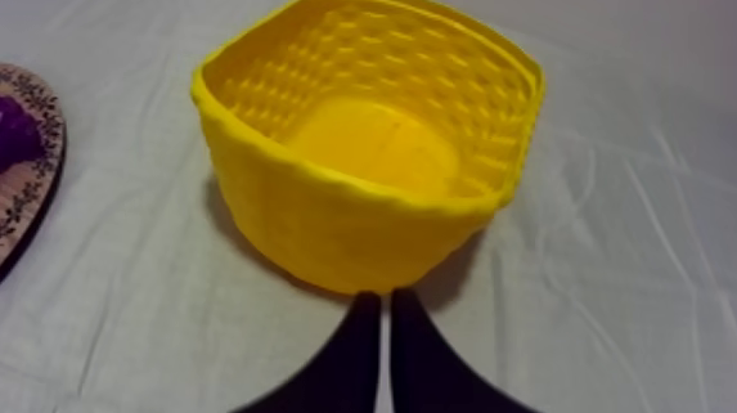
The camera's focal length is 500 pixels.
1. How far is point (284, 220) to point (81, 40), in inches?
14.1
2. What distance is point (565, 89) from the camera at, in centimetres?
52.7
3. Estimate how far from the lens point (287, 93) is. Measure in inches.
14.1
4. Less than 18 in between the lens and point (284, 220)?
yes
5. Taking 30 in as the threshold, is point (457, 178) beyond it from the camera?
no
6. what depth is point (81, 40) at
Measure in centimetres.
43.1
